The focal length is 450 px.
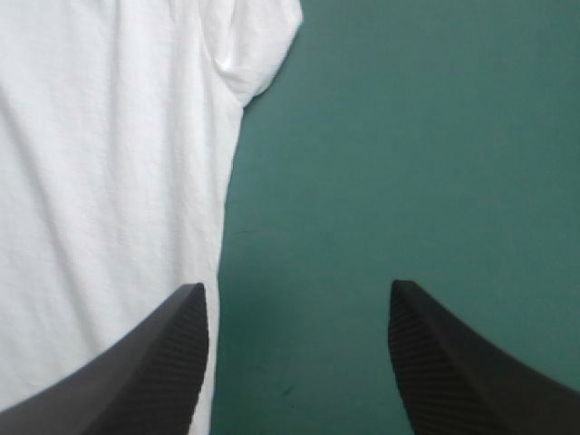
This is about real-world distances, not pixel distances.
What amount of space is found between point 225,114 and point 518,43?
25.8 cm

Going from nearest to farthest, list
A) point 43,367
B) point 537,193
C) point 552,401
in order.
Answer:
point 552,401 < point 43,367 < point 537,193

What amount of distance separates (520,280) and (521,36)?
0.676ft

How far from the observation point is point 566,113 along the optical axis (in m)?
0.378

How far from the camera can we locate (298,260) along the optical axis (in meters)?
0.315

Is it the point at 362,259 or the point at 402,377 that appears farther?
the point at 362,259

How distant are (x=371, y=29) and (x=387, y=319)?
0.741 ft

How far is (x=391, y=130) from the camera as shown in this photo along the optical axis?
348 millimetres

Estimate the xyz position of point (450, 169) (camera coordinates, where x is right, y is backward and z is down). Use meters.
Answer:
(0.126, -0.350, -0.021)

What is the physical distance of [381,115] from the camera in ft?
1.144

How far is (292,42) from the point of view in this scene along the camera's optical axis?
13.72 inches

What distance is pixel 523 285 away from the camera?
1.115ft

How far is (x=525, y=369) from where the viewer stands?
0.078 m

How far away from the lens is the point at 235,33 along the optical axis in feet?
1.101

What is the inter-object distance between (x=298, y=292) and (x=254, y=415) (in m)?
0.082

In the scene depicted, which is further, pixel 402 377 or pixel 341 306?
pixel 341 306

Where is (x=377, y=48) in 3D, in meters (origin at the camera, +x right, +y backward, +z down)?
(0.071, -0.360, -0.118)

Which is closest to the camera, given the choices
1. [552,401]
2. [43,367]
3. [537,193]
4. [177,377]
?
[552,401]

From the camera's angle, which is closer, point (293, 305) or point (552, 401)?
point (552, 401)

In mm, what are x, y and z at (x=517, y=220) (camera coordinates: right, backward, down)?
(178, -350, 19)

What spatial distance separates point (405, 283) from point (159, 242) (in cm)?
22.0

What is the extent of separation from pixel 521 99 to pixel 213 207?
267 mm

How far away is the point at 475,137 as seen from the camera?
359mm
